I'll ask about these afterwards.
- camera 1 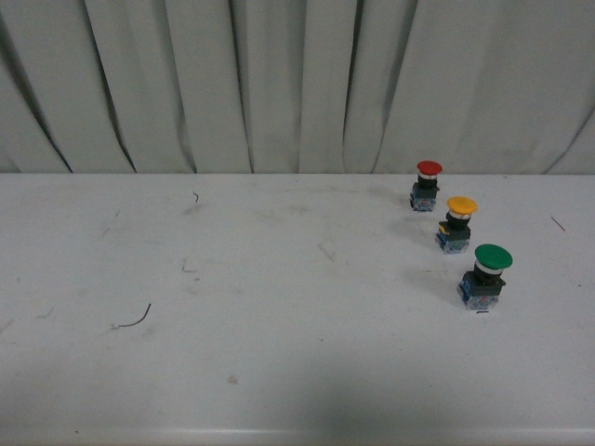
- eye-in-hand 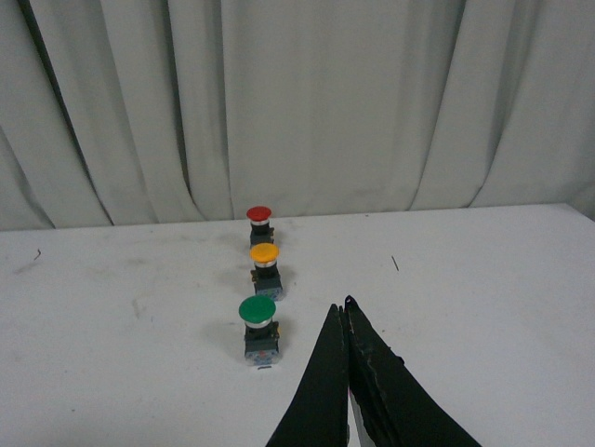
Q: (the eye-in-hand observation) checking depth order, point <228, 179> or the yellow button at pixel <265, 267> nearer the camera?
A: The yellow button at pixel <265, 267> is closest.
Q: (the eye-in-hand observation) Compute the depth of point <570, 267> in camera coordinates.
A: I'd estimate 55.1 centimeters.
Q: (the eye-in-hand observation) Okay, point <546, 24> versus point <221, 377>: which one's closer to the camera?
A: I'd say point <221, 377>.
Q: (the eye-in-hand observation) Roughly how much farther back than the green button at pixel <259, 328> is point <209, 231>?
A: Roughly 28.8 centimeters.
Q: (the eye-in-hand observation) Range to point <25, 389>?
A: The depth is 39.3 centimeters.
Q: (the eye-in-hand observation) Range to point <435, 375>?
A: It's roughly 39.4 centimeters from the lens.
